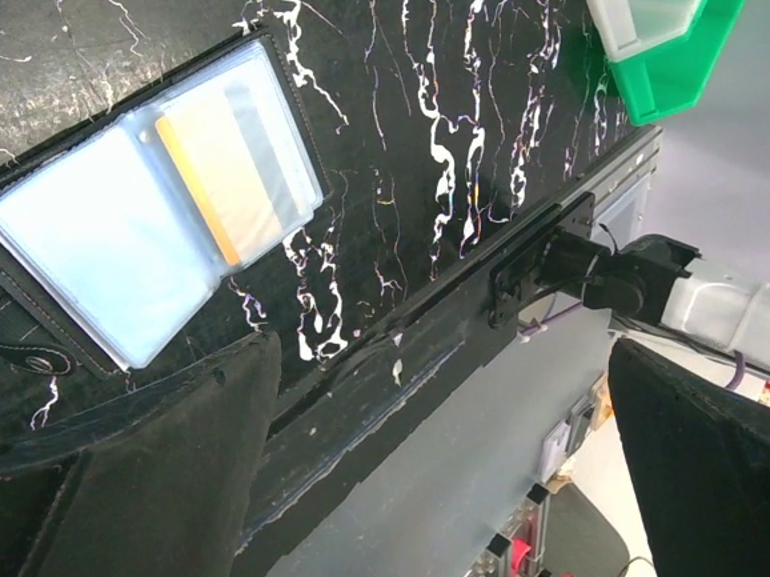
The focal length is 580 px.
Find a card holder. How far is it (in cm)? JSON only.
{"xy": [109, 229], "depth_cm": 23.9}
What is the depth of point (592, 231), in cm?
71.8
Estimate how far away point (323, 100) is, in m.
0.321
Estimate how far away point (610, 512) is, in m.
1.031
